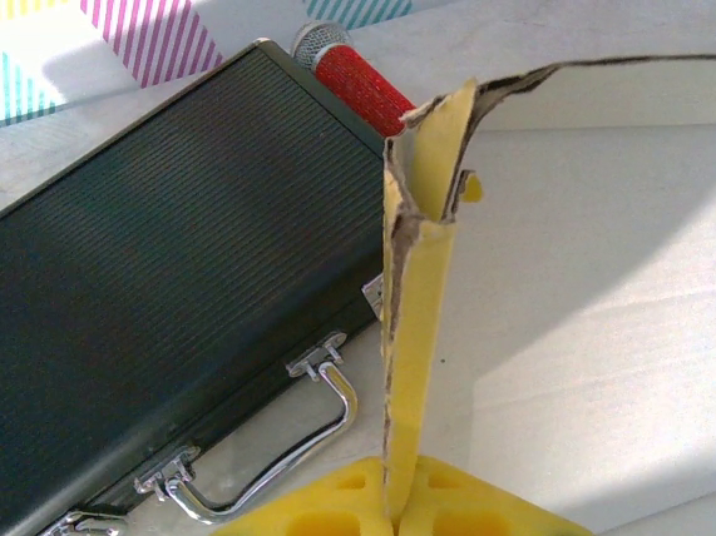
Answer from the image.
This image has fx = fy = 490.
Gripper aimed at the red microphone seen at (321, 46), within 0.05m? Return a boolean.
false
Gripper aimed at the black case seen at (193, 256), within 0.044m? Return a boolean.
false
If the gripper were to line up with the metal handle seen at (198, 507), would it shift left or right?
left
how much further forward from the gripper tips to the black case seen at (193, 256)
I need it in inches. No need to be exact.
about 7in
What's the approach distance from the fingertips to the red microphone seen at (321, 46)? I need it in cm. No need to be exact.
about 32cm
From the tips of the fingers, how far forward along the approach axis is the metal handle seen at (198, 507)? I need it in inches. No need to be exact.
about 4in
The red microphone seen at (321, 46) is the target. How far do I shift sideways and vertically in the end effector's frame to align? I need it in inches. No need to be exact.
left 2in, up 3in
